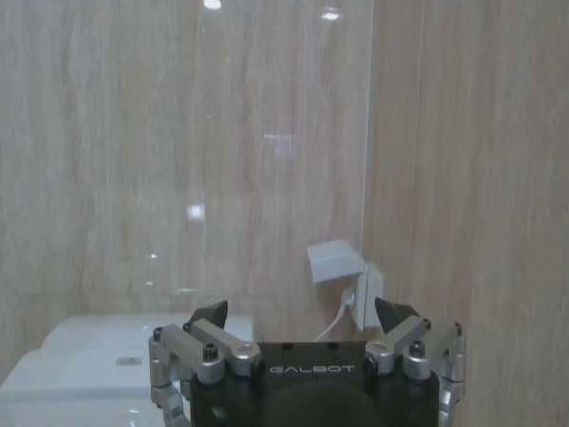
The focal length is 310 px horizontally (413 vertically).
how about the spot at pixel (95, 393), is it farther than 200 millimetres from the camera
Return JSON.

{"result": true}

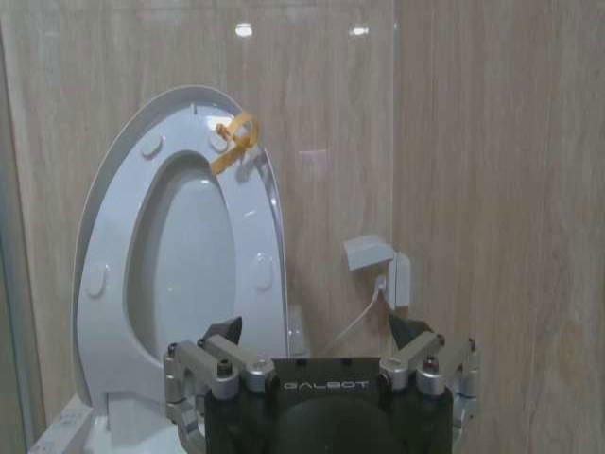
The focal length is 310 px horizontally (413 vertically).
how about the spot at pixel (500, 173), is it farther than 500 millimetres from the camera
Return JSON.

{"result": false}

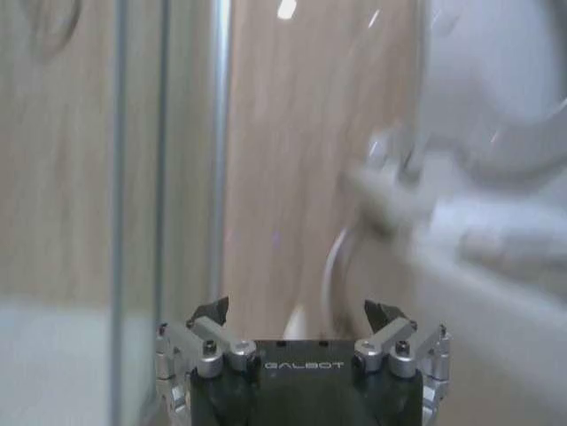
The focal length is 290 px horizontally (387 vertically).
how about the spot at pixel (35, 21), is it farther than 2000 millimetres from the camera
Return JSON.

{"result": false}

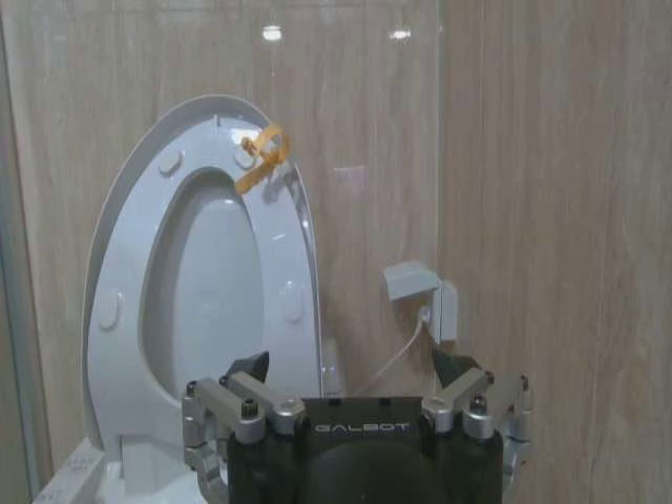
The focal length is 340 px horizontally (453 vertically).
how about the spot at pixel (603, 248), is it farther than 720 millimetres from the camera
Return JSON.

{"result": false}

